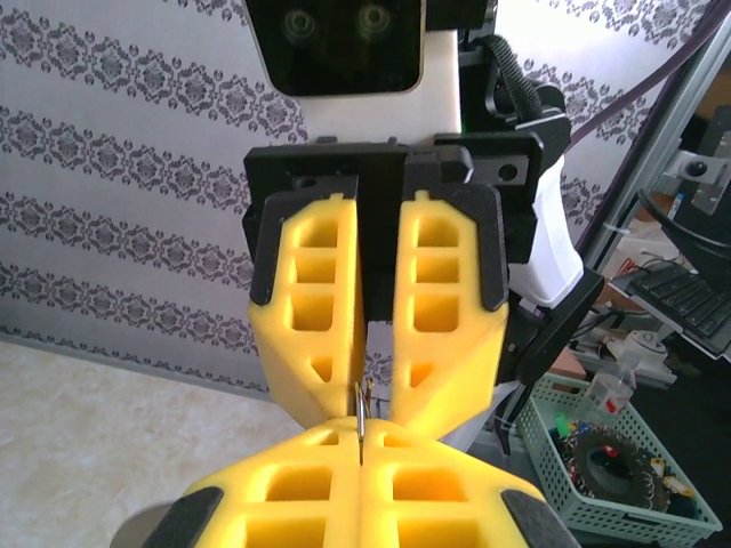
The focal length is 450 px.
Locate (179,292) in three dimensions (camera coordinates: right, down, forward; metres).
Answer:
(-0.315, 0.027, 0.794)

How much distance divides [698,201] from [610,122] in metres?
0.186

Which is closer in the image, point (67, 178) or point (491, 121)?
point (491, 121)

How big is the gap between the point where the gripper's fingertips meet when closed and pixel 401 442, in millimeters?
16

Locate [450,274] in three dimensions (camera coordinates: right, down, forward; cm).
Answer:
(2.4, -0.1, 11.6)

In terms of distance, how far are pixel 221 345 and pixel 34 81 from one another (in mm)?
502

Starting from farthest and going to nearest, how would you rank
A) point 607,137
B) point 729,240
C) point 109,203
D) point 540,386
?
point 540,386 > point 109,203 > point 607,137 > point 729,240

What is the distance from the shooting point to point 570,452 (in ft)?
2.593

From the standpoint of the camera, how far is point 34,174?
2.302ft

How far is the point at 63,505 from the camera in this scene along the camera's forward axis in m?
0.549

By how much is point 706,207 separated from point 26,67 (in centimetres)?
100.4

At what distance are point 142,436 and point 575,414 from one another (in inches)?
30.43

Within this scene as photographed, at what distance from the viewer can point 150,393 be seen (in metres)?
0.744

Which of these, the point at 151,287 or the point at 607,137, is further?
the point at 151,287

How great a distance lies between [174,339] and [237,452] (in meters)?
0.264

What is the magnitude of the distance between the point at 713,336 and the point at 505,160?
2.216ft

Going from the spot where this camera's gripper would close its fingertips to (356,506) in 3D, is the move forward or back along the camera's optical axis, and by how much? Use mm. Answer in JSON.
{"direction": "back", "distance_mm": 33}

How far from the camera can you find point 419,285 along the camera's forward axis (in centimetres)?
10.9

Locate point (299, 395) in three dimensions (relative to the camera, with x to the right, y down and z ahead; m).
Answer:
(-0.014, 0.028, 0.106)

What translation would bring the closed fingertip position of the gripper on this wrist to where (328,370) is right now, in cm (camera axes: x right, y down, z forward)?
(-0.8, -1.3, 1.1)

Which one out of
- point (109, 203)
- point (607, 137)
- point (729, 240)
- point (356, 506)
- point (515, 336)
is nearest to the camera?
point (356, 506)

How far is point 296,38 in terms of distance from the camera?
0.122 meters

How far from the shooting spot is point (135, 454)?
0.638m

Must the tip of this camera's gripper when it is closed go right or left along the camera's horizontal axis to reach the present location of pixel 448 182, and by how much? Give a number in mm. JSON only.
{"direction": "right", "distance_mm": 27}

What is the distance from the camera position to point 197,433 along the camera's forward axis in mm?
700

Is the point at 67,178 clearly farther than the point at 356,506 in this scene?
Yes

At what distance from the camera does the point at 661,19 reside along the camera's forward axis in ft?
1.983
